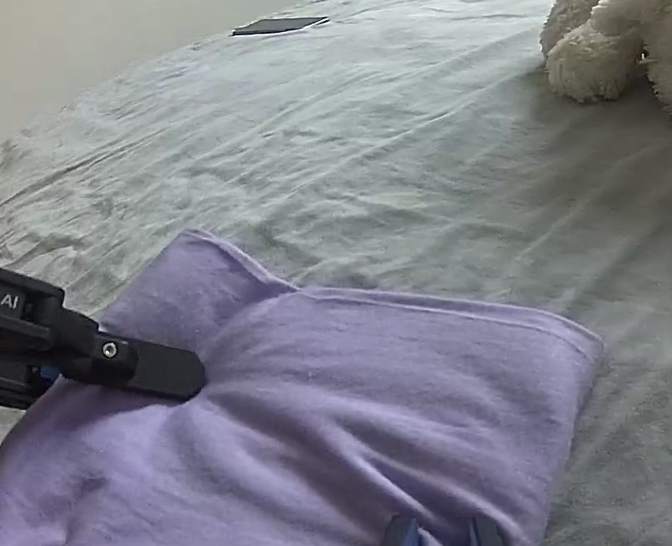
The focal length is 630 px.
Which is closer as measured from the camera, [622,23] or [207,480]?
[207,480]

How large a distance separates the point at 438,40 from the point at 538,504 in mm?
594

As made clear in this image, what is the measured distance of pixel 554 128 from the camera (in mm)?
375

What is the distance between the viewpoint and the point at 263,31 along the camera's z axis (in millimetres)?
999

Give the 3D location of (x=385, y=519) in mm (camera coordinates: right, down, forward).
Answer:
(11, 61, 146)

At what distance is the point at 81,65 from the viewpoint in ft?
4.877

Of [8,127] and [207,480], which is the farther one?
[8,127]

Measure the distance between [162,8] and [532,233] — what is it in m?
1.602

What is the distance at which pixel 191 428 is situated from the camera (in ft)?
0.666

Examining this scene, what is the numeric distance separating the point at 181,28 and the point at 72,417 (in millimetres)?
1657

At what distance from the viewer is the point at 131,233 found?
40.9 centimetres

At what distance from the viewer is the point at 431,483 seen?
14.9cm

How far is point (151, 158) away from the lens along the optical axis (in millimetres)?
544

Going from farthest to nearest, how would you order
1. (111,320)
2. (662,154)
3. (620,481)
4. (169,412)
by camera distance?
(662,154) → (111,320) → (169,412) → (620,481)

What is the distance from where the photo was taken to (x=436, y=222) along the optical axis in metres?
0.310

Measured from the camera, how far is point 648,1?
324 millimetres

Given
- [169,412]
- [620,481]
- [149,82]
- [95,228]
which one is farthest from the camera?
[149,82]

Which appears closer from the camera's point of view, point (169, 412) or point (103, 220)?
point (169, 412)

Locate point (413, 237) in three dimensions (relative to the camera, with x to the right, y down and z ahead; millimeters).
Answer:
(37, -18, 304)

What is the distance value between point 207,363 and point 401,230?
0.408 feet

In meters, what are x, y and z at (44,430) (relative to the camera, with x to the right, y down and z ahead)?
(-0.107, 0.051, 0.203)

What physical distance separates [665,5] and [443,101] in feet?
0.603

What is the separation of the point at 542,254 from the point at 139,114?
0.602 metres
